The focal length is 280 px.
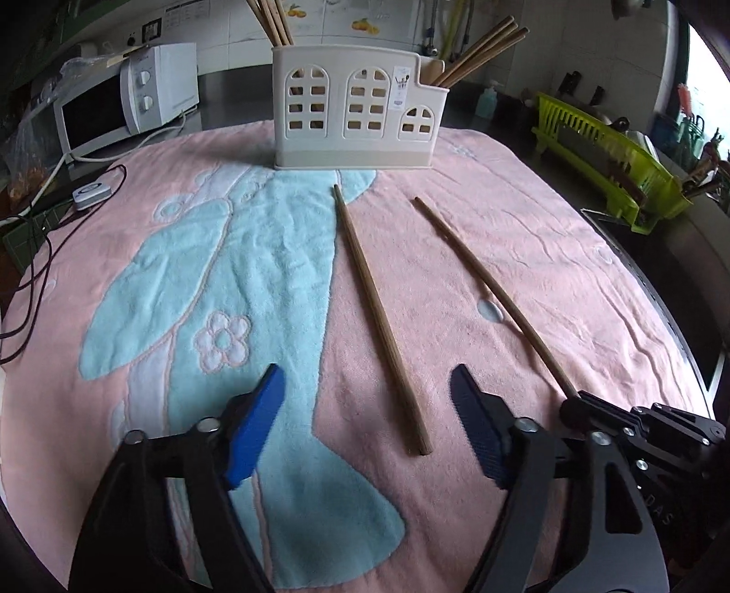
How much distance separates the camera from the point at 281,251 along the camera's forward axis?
0.637 ft

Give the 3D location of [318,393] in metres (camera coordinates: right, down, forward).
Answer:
(-0.025, 0.049, 0.133)

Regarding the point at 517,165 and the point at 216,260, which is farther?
the point at 517,165

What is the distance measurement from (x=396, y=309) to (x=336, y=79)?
23.1 centimetres

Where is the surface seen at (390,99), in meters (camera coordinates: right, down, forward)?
(0.023, -0.205, 0.243)

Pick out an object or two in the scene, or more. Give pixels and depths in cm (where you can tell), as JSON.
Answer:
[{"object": "dark counter", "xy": [661, 255]}, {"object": "cream utensil holder", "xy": [353, 109], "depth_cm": 24.6}, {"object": "green dish rack", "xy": [607, 154]}, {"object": "pink towel", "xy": [525, 237], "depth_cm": 24.8}, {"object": "white microwave", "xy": [123, 96]}]

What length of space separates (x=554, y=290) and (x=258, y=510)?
0.26m

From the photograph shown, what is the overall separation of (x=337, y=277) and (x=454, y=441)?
12.3cm

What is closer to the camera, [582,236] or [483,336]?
[483,336]

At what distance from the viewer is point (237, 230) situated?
207 millimetres

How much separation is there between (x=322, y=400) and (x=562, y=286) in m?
0.22

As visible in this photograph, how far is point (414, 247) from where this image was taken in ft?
0.70

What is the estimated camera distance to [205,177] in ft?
0.88

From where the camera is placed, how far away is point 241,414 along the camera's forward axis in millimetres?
75

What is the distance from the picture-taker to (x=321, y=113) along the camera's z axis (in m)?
0.24

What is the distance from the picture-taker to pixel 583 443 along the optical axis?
64 millimetres

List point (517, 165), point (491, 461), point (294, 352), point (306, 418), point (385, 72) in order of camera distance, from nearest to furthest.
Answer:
point (491, 461) → point (306, 418) → point (294, 352) → point (385, 72) → point (517, 165)

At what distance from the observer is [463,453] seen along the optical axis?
0.12 m
